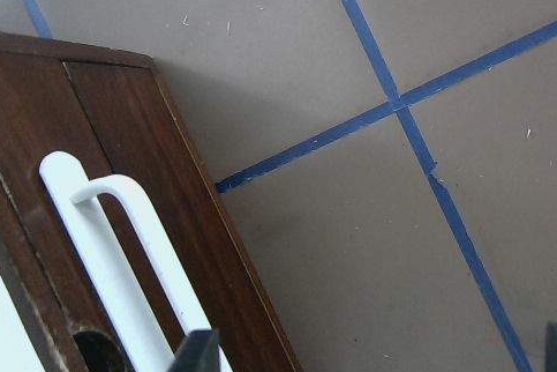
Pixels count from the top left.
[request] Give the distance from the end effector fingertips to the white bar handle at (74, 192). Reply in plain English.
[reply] About 0.173 m from the white bar handle at (74, 192).
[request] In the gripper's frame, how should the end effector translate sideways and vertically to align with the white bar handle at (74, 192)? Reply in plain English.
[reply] Aligning the claw with the white bar handle at (74, 192) in the gripper's frame takes 0.140 m to the left and 0.023 m up.
